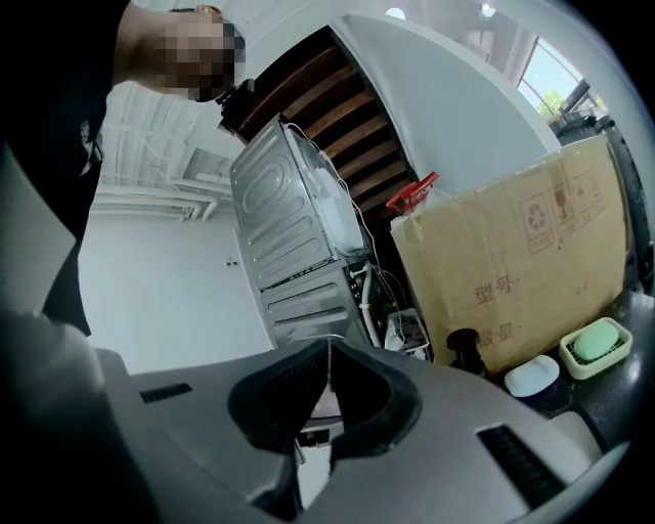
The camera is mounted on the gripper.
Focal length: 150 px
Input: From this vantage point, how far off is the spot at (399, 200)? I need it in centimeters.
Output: 50.6 centimeters
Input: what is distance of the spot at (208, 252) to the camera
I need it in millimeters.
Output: 1792 millimeters
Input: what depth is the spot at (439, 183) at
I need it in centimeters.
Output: 119.9 centimeters
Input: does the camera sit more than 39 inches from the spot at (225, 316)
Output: yes
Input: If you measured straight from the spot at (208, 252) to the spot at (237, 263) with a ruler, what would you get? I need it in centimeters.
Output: 45.9 centimeters
